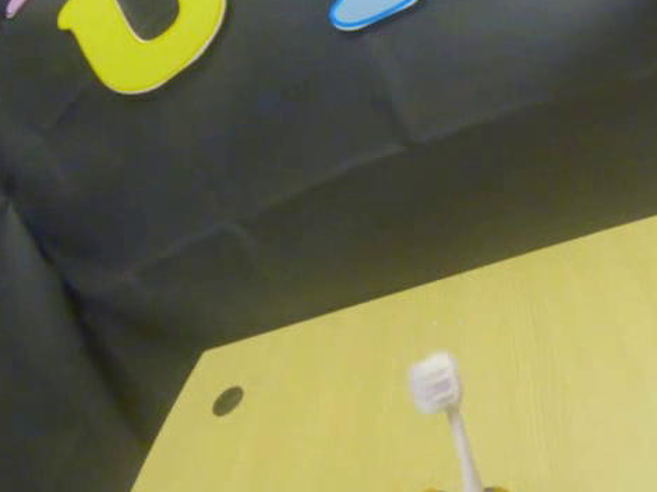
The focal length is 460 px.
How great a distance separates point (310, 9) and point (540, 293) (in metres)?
0.45

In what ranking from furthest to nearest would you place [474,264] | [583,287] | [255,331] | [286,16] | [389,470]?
1. [255,331]
2. [474,264]
3. [286,16]
4. [583,287]
5. [389,470]

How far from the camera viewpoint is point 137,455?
91.3 cm

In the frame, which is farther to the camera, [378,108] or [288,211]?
[288,211]

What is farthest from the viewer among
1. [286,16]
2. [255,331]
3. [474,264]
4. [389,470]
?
[255,331]

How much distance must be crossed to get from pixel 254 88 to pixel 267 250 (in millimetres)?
254

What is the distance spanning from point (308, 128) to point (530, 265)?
12.81 inches

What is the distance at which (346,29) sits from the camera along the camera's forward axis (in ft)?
1.48

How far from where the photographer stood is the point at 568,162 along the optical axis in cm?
44.6

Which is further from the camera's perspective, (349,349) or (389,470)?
(349,349)

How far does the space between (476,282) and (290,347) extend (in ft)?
0.91

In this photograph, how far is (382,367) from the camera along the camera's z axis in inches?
18.46

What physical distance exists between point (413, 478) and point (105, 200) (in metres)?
0.66

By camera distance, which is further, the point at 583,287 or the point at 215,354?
the point at 215,354

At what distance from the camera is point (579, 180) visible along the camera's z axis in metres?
0.45

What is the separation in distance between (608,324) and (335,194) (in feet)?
1.19

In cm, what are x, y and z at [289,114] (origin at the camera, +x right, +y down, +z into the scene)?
(-5.5, -17.8, 52.7)

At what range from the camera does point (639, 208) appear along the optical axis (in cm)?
44.3

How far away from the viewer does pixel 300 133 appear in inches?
21.02

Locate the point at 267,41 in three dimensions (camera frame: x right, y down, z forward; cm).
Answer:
(-9.0, -27.5, 48.7)

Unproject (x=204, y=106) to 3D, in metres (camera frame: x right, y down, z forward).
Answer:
(-0.173, -0.207, 0.557)

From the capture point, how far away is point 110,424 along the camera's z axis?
34.50 inches

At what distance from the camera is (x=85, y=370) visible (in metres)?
0.82
